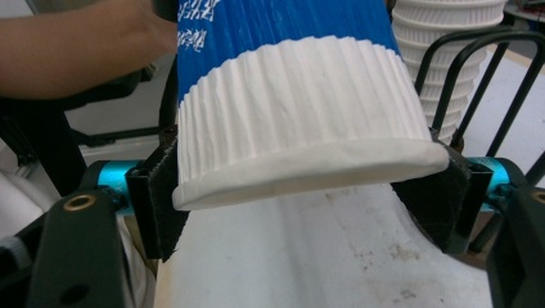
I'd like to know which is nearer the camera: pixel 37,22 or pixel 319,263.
Between pixel 319,263 and pixel 37,22, the nearer to the camera turns out to be pixel 319,263.

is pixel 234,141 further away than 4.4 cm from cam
Yes

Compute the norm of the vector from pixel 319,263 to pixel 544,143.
The actual distance between pixel 319,263 and pixel 544,143 is close to 27.6 cm.

